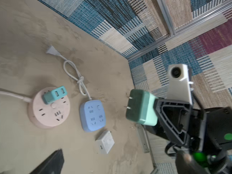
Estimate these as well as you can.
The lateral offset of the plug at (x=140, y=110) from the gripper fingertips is 3 centimetres to the right.
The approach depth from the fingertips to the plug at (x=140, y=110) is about 6 centimetres.
